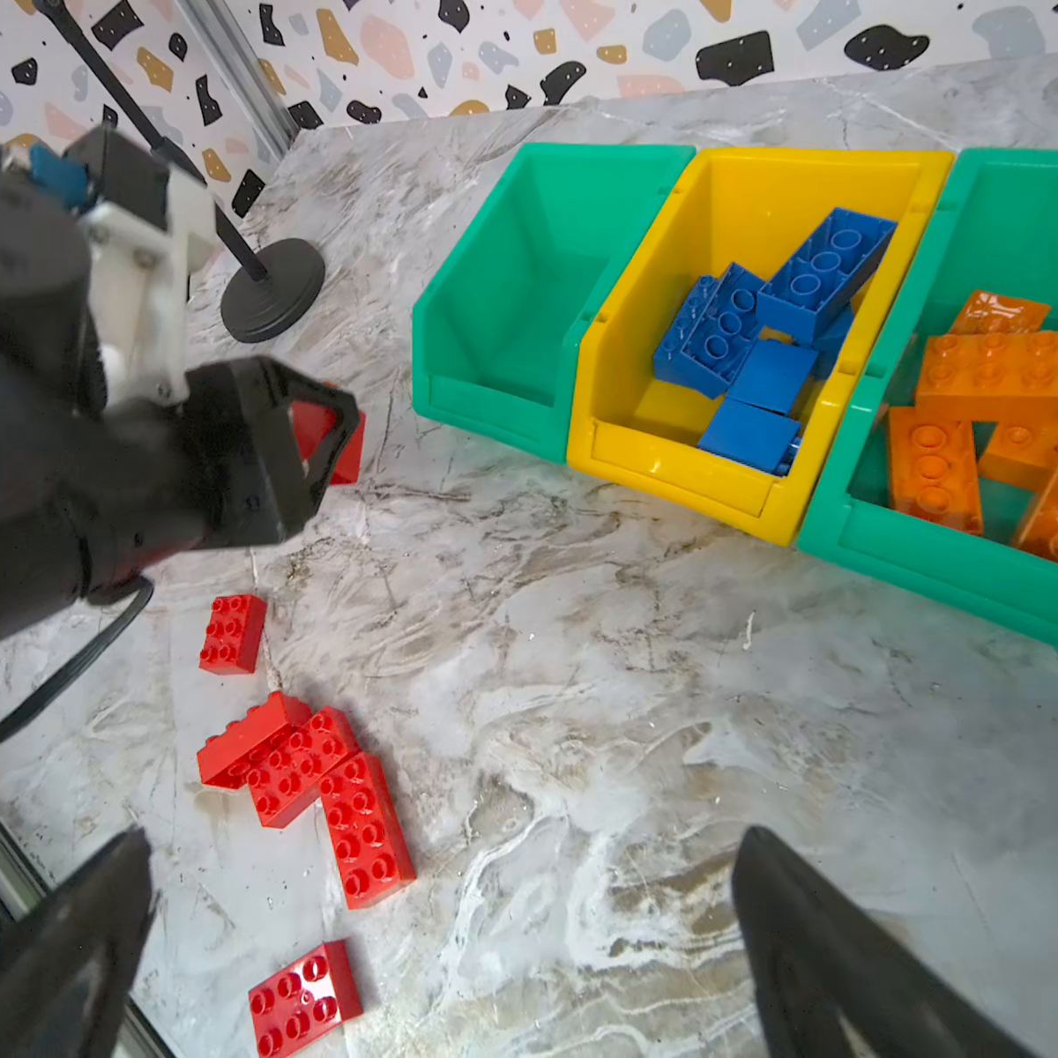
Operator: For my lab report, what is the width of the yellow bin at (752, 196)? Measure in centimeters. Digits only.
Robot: 12.3
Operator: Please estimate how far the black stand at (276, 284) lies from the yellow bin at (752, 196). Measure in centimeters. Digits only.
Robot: 41.2
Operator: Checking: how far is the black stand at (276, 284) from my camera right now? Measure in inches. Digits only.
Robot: 22.4
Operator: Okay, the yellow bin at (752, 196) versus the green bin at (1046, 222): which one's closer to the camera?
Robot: green bin
